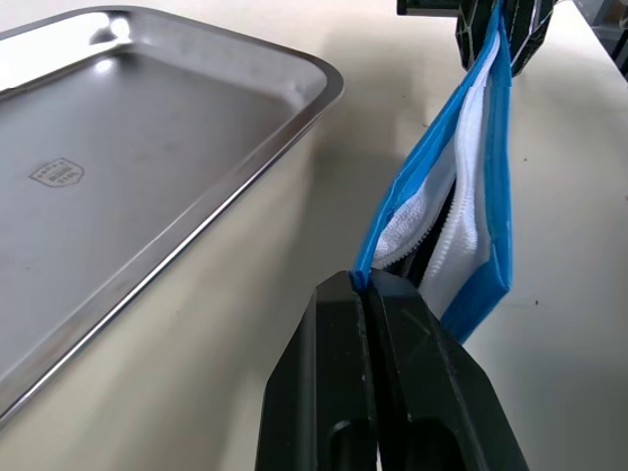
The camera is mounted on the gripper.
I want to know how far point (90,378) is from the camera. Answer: 14.7 cm
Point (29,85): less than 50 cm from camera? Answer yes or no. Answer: yes
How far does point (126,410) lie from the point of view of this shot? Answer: 14.0 cm
